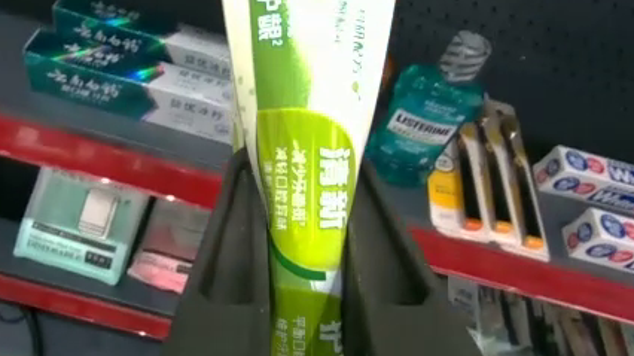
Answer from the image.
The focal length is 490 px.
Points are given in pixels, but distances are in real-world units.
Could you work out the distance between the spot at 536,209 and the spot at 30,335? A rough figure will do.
About 1058 mm, straight-line.
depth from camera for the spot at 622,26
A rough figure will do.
I'd say 675 mm.
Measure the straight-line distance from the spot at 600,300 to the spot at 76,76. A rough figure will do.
Looks like 574 mm.
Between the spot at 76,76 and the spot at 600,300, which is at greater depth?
That would be the spot at 600,300.
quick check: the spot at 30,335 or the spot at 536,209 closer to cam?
The spot at 536,209 is closer.
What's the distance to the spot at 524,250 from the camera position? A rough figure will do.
Close to 523 mm.
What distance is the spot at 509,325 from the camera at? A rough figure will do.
Approximately 904 mm.
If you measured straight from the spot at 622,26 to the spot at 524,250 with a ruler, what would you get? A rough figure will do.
That's roughly 352 mm.
